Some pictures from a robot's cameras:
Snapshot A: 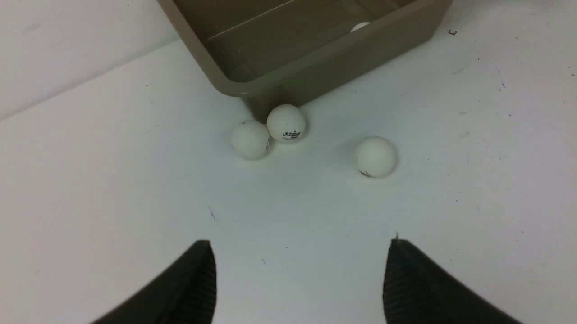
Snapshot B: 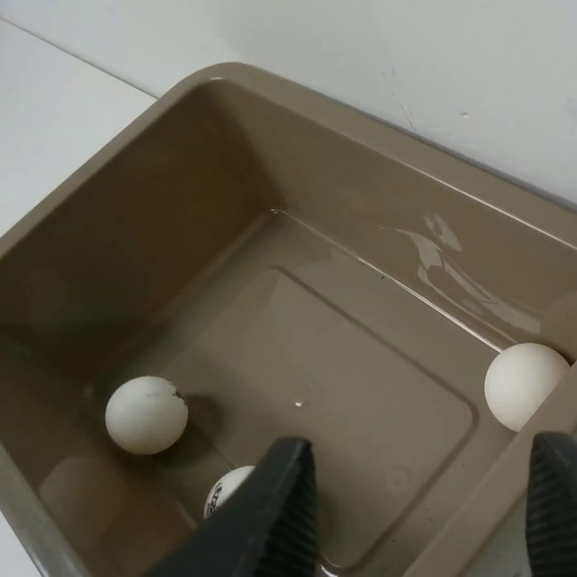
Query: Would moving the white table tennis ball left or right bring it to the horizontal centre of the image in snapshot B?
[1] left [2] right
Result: 2
